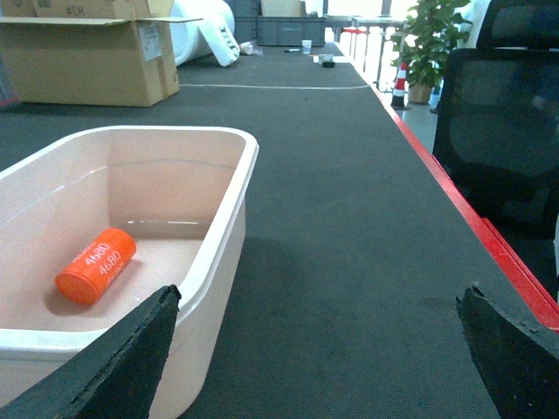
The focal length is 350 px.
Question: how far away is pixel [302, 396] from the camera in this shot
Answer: Roughly 0.296m

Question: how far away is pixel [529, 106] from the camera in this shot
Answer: Roughly 1.118m

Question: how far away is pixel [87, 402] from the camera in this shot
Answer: Roughly 0.062m

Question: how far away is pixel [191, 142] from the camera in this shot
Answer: Roughly 0.444m

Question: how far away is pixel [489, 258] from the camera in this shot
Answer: Roughly 0.462m

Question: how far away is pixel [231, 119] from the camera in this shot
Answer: Roughly 1.022m

